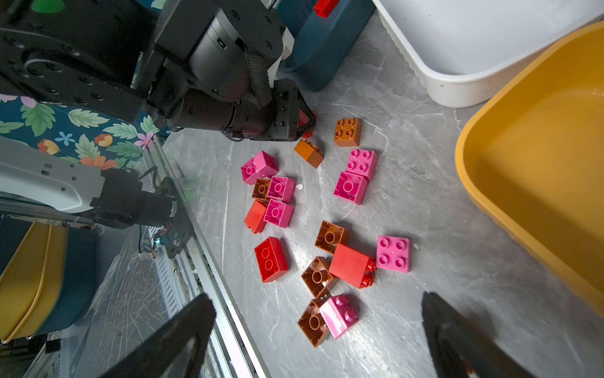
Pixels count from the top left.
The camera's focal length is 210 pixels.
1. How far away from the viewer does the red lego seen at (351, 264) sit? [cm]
22.7 centimeters from the camera.
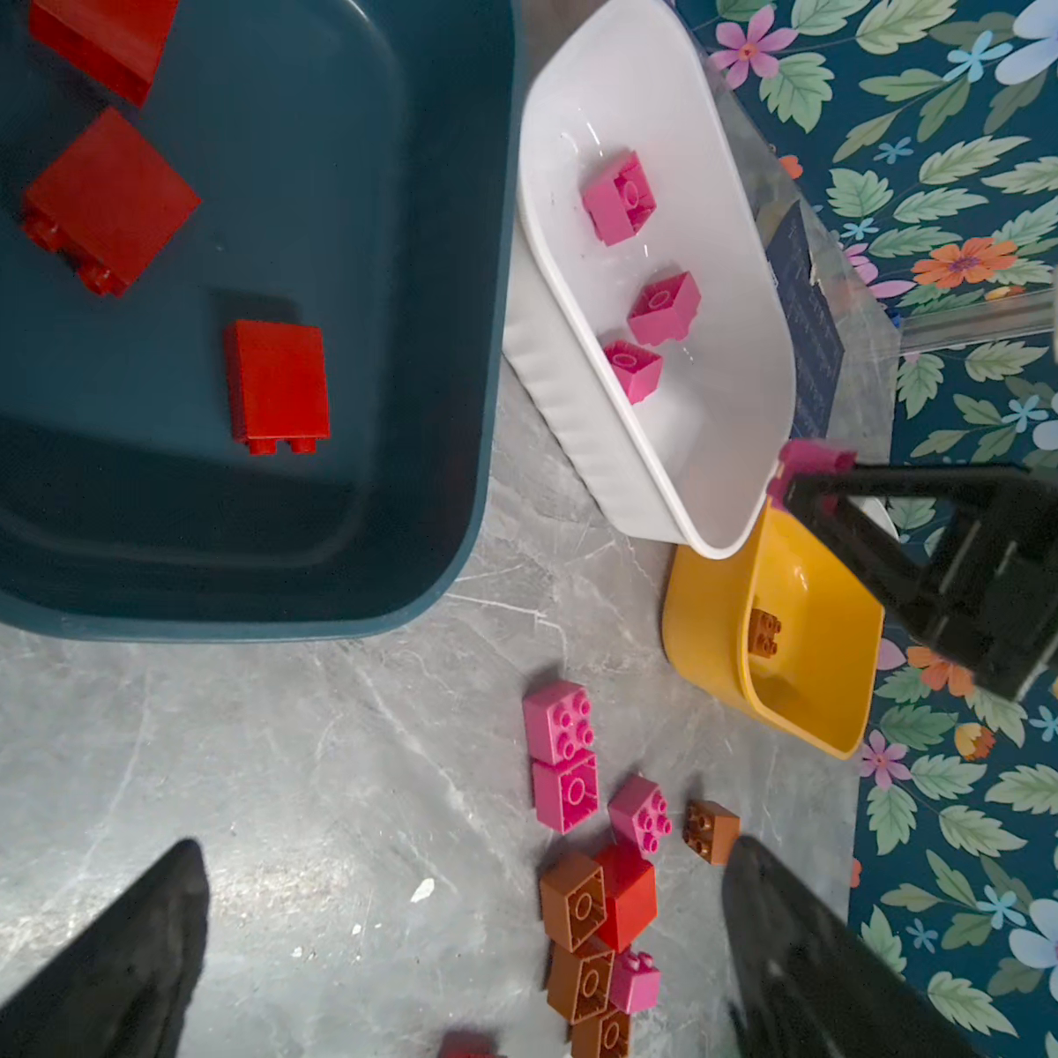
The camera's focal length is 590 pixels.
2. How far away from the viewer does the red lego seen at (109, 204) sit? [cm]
17.6 centimeters from the camera.
